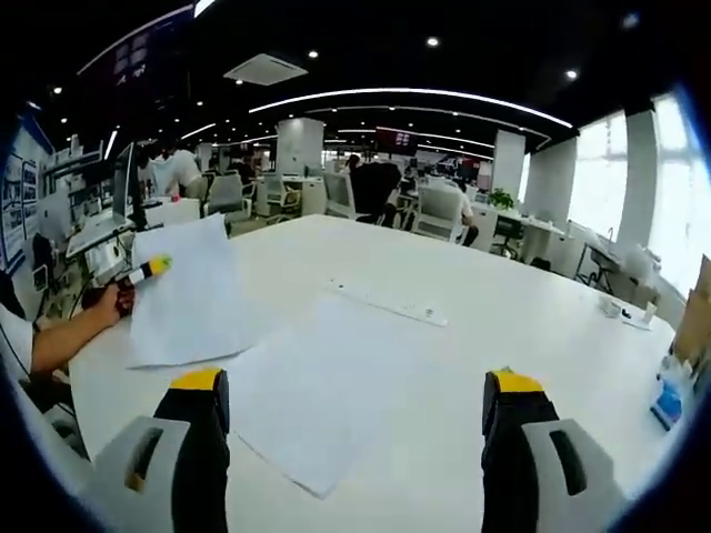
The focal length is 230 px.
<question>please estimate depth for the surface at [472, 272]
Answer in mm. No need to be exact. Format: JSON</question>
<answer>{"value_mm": 664}</answer>
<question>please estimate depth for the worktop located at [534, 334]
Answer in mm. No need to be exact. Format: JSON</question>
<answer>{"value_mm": 382}</answer>
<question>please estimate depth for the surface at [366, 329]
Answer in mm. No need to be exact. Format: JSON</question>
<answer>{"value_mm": 395}</answer>
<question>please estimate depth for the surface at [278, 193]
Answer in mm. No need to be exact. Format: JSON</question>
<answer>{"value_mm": 3624}</answer>
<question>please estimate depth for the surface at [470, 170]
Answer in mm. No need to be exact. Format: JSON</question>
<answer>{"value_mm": 5209}</answer>
